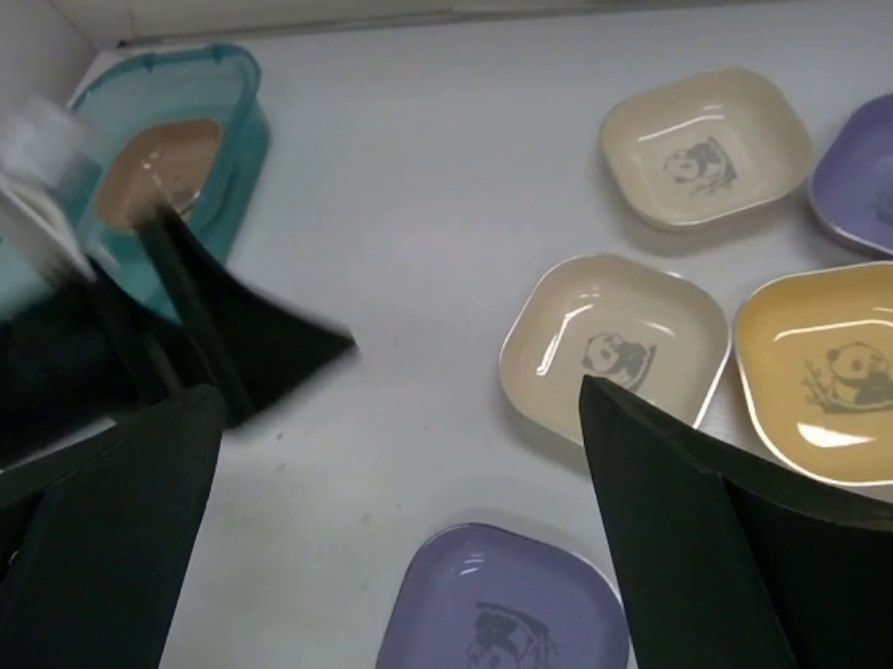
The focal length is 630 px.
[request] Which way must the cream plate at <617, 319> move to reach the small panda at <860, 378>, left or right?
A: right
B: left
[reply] A: right
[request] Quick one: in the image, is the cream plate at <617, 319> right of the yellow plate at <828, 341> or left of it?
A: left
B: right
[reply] A: left
